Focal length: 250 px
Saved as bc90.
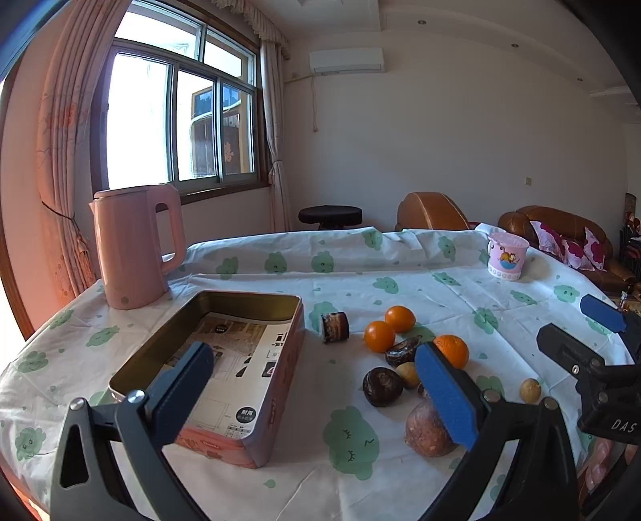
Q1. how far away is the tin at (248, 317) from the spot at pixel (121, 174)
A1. 122 centimetres

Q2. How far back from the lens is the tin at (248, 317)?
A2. 32 centimetres

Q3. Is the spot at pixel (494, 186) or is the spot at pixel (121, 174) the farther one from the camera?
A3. The spot at pixel (494, 186)

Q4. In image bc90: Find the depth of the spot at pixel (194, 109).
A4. 133 centimetres

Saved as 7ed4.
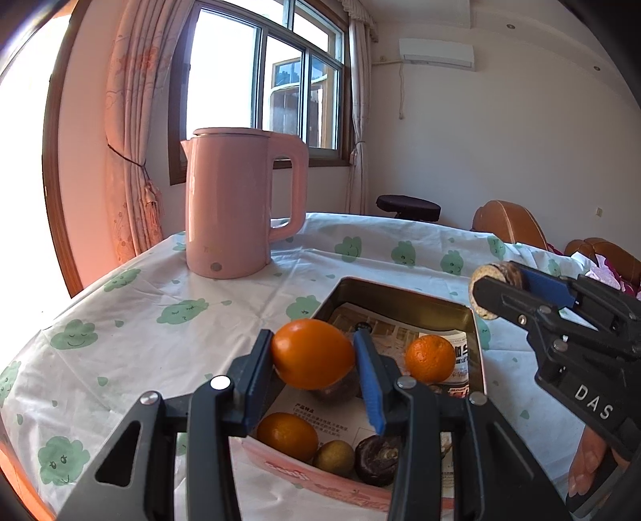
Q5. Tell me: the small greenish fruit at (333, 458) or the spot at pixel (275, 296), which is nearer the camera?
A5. The small greenish fruit at (333, 458)

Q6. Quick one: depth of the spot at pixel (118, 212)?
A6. 63 centimetres

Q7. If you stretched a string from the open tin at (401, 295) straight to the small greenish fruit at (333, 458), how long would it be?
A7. 18 centimetres

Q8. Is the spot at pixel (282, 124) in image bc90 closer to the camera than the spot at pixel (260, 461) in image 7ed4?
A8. No

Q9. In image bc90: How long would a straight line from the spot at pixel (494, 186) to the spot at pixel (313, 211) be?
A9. 203 centimetres

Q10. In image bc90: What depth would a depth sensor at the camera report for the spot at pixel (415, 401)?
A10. 19 centimetres

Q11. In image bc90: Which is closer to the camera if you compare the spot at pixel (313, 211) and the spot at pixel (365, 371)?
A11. The spot at pixel (365, 371)

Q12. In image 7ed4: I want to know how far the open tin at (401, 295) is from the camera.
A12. 25 centimetres

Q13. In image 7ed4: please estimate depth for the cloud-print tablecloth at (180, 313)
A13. 26 centimetres

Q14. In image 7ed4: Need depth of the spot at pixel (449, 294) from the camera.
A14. 32 centimetres

